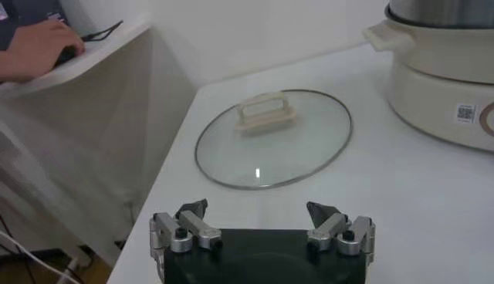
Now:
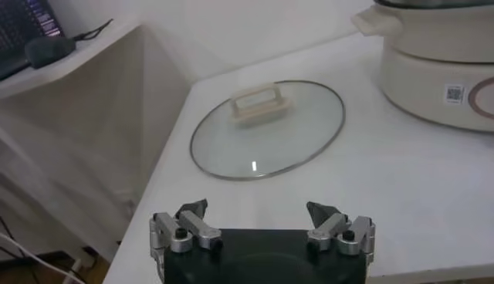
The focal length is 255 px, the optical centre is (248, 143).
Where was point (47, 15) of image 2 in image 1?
[58, 15]
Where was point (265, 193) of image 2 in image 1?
[270, 204]
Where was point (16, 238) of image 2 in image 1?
[13, 234]
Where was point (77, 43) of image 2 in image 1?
[86, 44]
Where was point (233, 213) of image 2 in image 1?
[238, 223]
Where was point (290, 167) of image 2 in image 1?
[296, 178]
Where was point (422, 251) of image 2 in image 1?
[431, 273]
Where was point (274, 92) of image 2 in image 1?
[282, 102]
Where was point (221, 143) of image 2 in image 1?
[226, 150]
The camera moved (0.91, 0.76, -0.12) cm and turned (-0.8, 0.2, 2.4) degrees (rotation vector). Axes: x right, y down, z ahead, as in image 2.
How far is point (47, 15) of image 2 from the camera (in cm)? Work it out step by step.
In image 1: (58, 15)
Lens distortion: small
Corrected for the turn = (58, 15) rotated by (0.8, -0.2, -2.4) degrees = (50, 18)
Shift in x = 50 - 47 = 3 px, too small to triangulate
Depth ≈ 58.4 cm
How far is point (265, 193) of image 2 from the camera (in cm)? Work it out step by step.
In image 1: (270, 204)
Lens distortion: small
Corrected for the turn = (270, 204) rotated by (0.8, -0.2, -2.4) degrees = (271, 199)
Shift in x = 271 - 265 = 6 px, too small to triangulate
Depth ≈ 32.9 cm
